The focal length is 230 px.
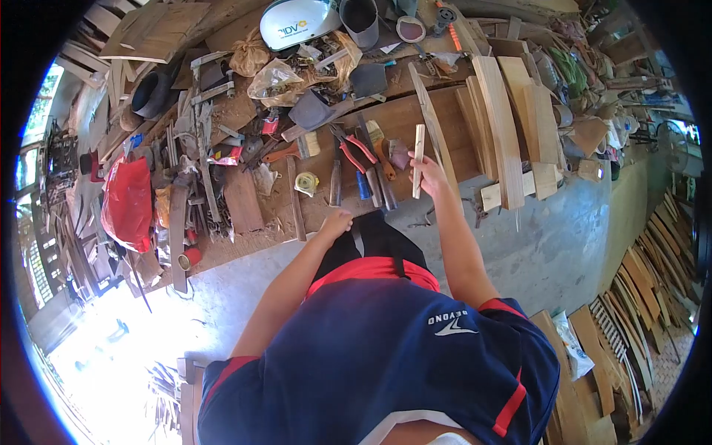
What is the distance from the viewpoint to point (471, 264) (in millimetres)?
400

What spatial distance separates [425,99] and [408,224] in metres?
0.87

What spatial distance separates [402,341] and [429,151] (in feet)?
1.91

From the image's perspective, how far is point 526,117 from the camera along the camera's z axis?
498 mm

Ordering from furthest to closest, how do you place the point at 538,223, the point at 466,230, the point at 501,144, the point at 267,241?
the point at 538,223, the point at 267,241, the point at 501,144, the point at 466,230

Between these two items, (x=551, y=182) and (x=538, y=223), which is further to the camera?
(x=538, y=223)

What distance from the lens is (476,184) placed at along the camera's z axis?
129.1cm

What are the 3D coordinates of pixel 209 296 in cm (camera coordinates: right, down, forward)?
(-133.3, 58.5, 162.9)

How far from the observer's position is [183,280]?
31.35 inches

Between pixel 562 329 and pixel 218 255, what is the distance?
2.79 metres

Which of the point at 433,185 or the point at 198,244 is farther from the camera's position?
the point at 198,244

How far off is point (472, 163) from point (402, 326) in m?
0.61

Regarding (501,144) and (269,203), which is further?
(269,203)

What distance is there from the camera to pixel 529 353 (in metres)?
0.16

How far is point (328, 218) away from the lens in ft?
1.90

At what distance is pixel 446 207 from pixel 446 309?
30.9 cm

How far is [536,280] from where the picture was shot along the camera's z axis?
4.944 ft

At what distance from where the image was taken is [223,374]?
0.654 feet

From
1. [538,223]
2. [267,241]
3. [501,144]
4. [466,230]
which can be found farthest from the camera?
[538,223]

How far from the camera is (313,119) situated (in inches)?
23.31

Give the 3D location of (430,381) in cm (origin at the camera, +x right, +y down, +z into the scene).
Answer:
(6.2, 13.4, 16.2)

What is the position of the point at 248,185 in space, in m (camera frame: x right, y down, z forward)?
(-0.361, -0.143, 0.668)

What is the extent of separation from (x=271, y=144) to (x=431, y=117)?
19.37 inches
